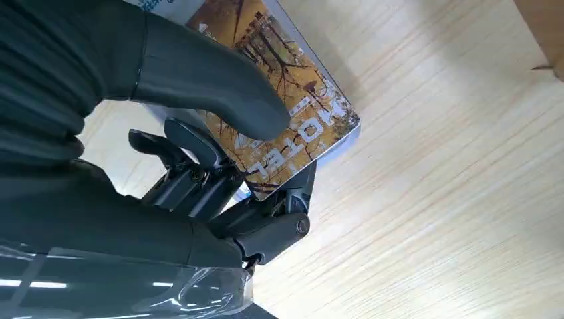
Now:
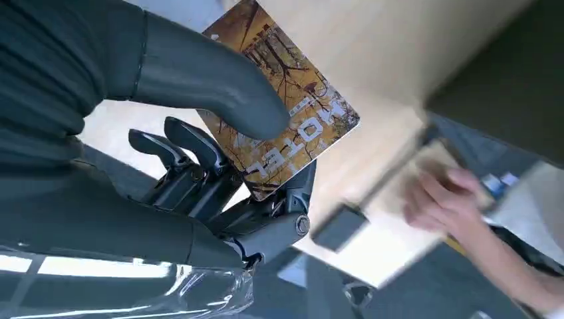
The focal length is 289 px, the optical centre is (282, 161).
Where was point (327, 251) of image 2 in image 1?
out of view
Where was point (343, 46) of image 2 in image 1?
[518, 176]
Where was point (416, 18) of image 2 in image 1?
out of view
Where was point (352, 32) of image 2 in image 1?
[538, 159]
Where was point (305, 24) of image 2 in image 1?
[467, 146]
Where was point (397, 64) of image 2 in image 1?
out of view
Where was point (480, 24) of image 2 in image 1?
out of view
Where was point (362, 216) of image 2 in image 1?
out of view
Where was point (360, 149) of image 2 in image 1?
[507, 300]
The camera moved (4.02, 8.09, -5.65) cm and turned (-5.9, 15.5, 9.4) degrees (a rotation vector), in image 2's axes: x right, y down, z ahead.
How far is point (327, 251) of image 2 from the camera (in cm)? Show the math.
Match in image 1: out of view, so can't triangulate
Estimated depth ≈ 46.7 cm
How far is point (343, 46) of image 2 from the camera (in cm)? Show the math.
Match in image 1: (518, 176)
Lens distortion: small
Corrected for the turn = (518, 176) rotated by (5.9, -15.5, -9.4) degrees = (407, 119)
Parallax in y = 119 - 46 = 73 px
Pixels from centre = 119 - 161 = -42 px
Depth = (focal length · move down - pixels from centre · move ahead) / parallax = (289 · 8.09 - (-42) · (-5.65)) / 73 = (2338.01 - 237.3) / 73 = 2100.71 / 73 = 28.8 cm
